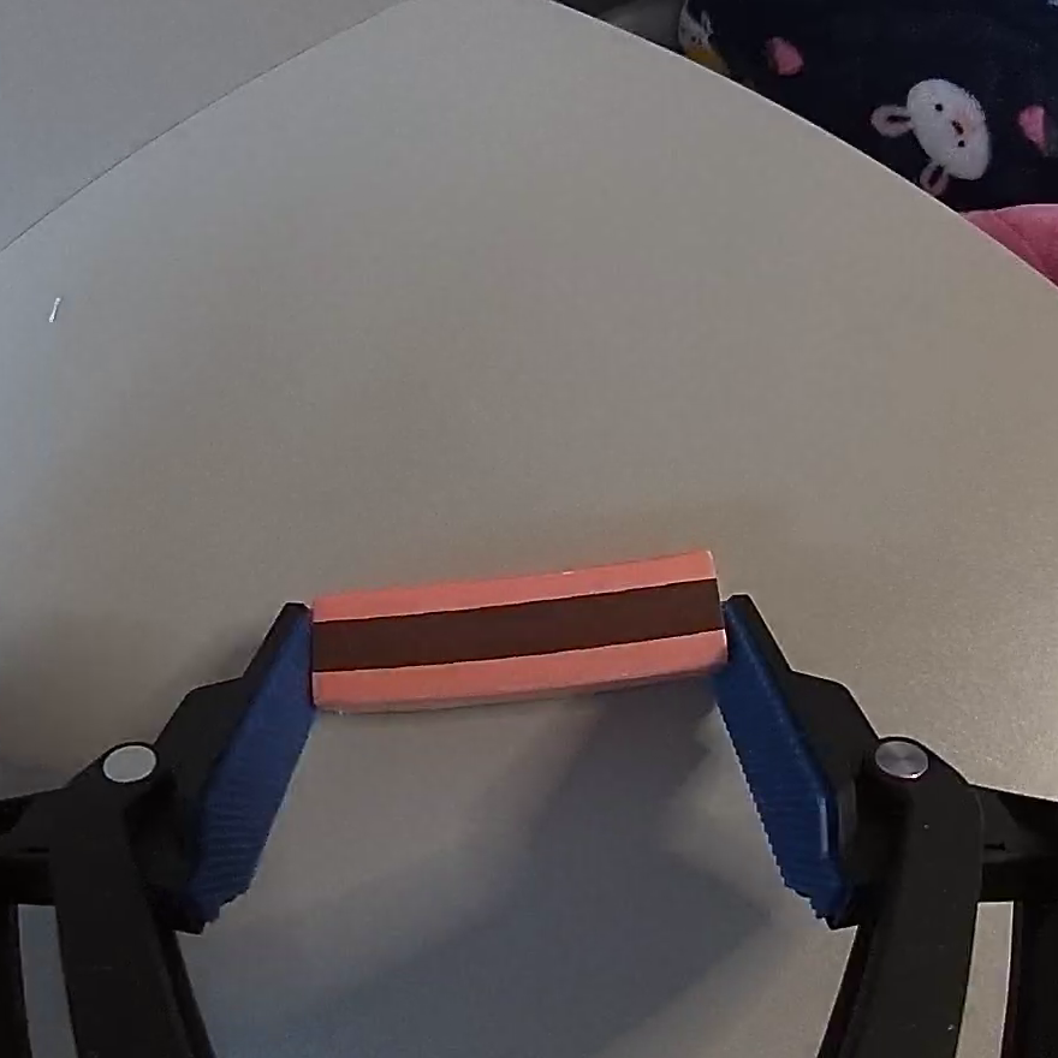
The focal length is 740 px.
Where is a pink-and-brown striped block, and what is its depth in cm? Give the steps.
Position in the image: (465, 642)
Edge pixels: (509, 578), (523, 698)
Apparent size = sqrt((523 - 509)^2 + (698 - 578)^2) = 121 px
Physical size: about 1.9 cm
Distance = focal length * physical size / apparent size = 740 * 1.9 / 121 = 11.6 cm
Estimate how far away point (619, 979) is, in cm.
9.5
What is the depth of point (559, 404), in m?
0.154
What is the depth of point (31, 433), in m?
0.174
